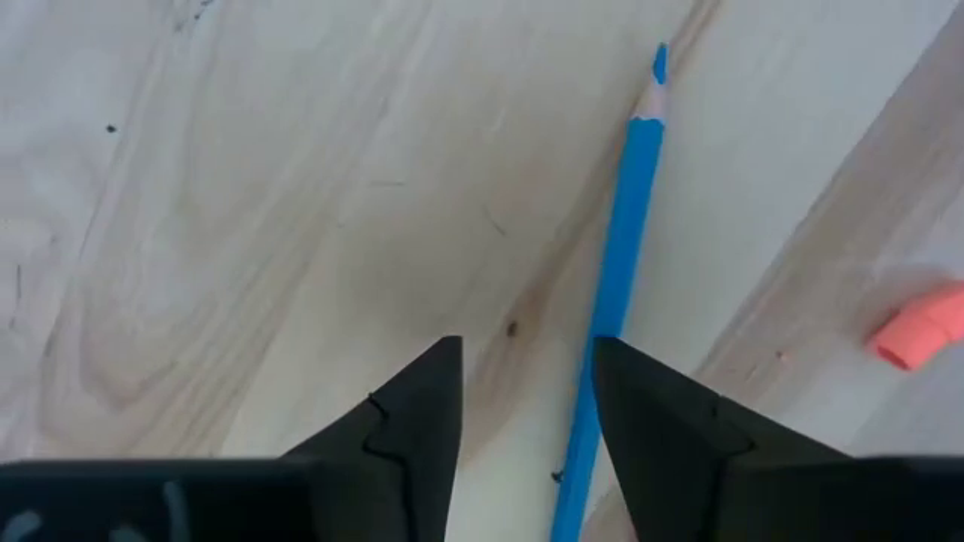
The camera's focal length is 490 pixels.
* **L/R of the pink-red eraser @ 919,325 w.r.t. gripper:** right
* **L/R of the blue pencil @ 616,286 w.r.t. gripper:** right
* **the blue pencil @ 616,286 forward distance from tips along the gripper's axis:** 6 mm
